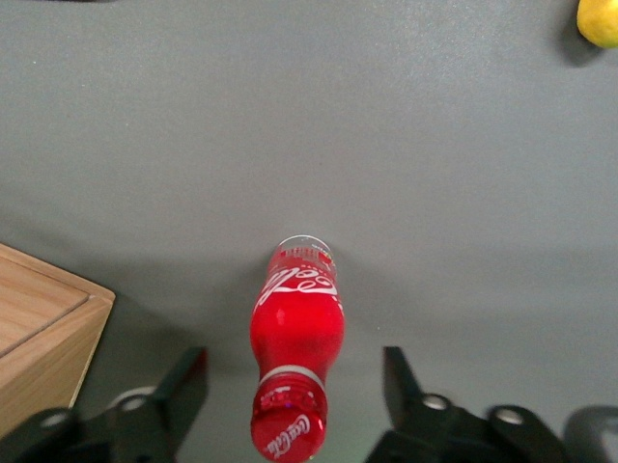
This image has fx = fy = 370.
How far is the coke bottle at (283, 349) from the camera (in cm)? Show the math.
Real size ≈ 4.4 cm
Endpoints: (252, 349), (340, 349)
Apparent size = 340 - 252 = 88 px
Depth = focal length · real size / apparent size = 370 · 4.4 / 88 = 18.5 cm
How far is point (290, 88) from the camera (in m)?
0.271
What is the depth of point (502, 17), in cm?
26.3
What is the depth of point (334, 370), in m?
0.327
